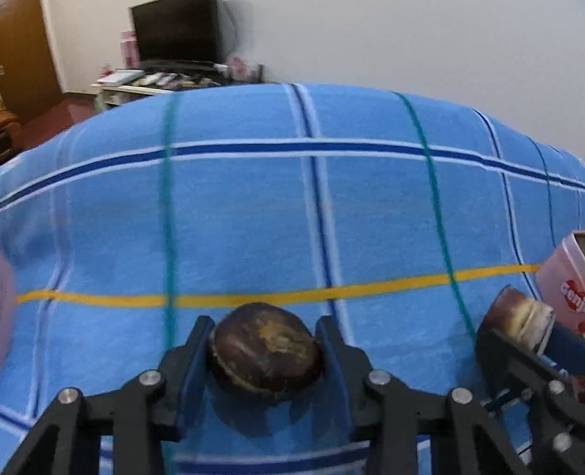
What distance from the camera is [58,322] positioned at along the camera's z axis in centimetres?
10.9

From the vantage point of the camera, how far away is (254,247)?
14.2 centimetres

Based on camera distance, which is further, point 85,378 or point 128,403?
point 85,378

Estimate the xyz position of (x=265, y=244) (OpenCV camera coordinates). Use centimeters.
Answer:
(-1.3, 0.3, 14.3)

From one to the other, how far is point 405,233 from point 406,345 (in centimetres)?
6.4

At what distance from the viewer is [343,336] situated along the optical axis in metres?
0.13

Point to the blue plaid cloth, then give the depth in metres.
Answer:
[273, 213], 0.147 metres

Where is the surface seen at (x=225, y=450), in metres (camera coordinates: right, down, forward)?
(-0.024, 0.083, 0.086)

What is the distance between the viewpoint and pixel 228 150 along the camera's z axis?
149mm

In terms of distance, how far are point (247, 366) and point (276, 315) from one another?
0.084 ft

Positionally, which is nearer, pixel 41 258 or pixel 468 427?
pixel 468 427

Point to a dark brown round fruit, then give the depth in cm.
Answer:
(266, 353), 8.8 cm

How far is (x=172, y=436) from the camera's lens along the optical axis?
0.06 metres

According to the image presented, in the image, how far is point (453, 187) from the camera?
0.554 ft

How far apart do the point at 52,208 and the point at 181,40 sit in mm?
1647

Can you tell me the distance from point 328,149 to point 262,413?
139 millimetres

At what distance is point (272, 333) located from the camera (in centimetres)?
9.6

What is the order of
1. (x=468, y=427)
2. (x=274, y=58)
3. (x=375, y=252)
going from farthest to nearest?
(x=274, y=58) > (x=375, y=252) > (x=468, y=427)

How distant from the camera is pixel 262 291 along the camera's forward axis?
0.14 m
